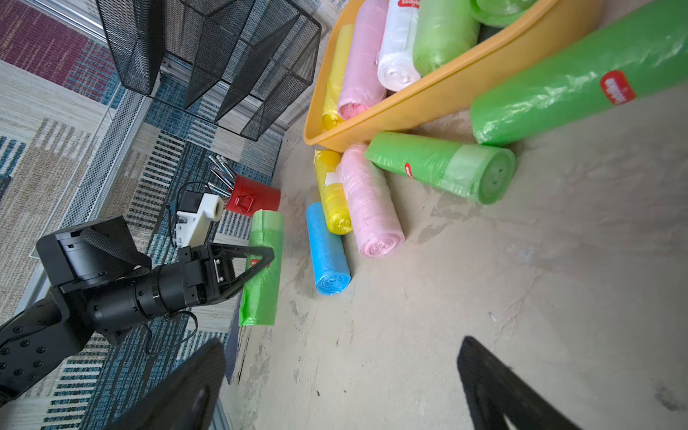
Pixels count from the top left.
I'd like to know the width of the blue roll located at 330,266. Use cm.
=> 4.4 cm
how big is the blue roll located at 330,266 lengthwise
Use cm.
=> 12.7 cm
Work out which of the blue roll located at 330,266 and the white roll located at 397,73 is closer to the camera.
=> The white roll
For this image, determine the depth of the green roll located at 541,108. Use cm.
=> 16.2 cm
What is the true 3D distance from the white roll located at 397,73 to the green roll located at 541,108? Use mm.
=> 127 mm
